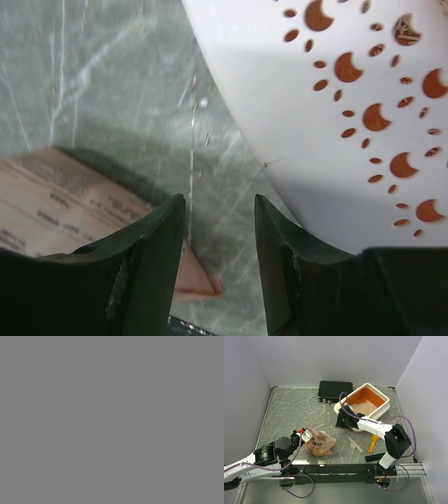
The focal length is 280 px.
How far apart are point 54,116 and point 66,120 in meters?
0.017

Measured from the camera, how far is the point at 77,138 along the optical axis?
280 millimetres

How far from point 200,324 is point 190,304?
2.9cm

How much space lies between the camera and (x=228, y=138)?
0.711 feet

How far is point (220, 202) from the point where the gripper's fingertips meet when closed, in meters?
0.093

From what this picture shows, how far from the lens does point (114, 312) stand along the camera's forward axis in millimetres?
65

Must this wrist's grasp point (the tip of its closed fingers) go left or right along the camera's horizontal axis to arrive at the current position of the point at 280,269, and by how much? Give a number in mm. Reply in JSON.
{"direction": "right", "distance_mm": 19}

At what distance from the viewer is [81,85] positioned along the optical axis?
25.4 cm

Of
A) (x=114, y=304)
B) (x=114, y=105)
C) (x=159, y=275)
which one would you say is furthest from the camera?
(x=114, y=105)

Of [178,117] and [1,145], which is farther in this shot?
[1,145]

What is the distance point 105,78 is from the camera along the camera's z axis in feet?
0.791

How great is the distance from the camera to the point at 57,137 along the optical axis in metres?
0.291

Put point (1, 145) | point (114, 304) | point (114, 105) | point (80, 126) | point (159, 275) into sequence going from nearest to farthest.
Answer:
point (114, 304)
point (159, 275)
point (114, 105)
point (80, 126)
point (1, 145)

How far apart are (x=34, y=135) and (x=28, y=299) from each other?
1.077 feet

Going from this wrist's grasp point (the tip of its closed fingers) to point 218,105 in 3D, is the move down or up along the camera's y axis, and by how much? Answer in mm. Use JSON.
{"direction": "up", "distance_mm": 65}

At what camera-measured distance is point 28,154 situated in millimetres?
234

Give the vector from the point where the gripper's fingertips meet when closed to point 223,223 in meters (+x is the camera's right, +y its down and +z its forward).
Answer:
(0.000, 0.033, 0.099)

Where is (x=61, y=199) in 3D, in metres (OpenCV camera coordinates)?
(-0.125, 0.024, 0.204)

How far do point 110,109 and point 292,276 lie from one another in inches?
9.35

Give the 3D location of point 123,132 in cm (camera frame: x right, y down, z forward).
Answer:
(-9.9, -3.2, 25.5)

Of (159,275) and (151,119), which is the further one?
(151,119)

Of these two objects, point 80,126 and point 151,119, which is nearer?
point 151,119

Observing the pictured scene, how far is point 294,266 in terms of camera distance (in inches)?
2.27

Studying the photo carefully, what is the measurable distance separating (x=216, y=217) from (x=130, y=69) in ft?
0.481

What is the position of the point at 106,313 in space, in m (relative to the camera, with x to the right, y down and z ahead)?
(-0.028, 0.033, 0.062)

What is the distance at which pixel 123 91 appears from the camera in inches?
9.41

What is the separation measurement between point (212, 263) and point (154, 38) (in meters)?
0.207
